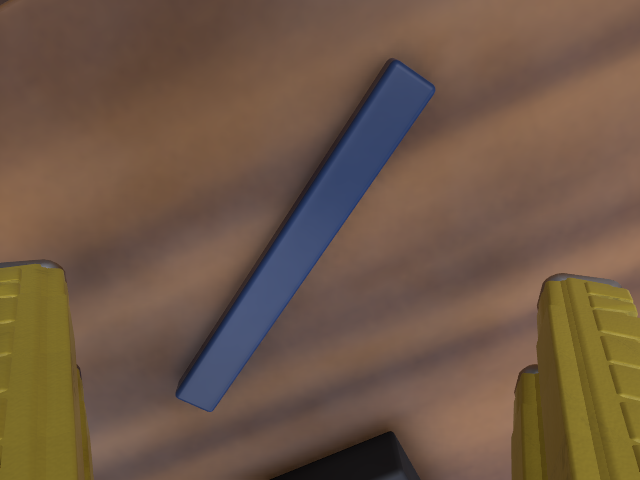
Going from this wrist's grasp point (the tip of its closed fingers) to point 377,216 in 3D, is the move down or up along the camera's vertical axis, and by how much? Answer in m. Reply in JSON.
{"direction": "up", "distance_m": 0.034}

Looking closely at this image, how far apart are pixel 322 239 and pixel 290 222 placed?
0.46 inches

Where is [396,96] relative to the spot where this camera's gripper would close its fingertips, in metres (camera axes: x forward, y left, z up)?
(0.006, -0.025, 0.068)

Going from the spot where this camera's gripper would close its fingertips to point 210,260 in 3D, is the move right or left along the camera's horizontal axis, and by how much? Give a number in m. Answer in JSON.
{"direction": "left", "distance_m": 0.035}

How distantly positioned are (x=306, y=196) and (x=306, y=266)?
24 mm

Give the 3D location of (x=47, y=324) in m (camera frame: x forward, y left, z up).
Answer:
(0.105, 0.055, -0.017)

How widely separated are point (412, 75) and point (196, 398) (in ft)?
0.44

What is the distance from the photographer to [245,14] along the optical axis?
0.488 feet

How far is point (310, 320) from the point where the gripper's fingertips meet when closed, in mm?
47

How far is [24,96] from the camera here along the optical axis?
0.15m

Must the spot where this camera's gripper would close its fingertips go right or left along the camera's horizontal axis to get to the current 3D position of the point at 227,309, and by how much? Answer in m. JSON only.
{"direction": "left", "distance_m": 0.029}

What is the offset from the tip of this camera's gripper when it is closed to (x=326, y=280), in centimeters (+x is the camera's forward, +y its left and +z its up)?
(4.0, -0.5, 1.2)

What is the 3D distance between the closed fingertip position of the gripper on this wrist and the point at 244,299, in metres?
0.04

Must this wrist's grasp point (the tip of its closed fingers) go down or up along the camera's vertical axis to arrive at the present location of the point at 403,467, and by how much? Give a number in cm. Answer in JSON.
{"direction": "down", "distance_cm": 6.1}

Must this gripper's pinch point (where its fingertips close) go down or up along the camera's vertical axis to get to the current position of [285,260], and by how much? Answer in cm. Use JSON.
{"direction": "up", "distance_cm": 2.0}

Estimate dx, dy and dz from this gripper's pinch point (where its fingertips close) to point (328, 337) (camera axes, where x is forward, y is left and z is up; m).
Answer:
(0.050, -0.006, -0.010)

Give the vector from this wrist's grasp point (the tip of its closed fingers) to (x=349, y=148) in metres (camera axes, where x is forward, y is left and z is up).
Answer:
(0.011, -0.012, 0.054)

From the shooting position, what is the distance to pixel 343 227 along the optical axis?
177 mm

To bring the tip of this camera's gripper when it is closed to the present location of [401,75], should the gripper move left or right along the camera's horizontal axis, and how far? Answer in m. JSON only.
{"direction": "right", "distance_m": 0.026}

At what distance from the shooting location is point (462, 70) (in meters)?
0.16
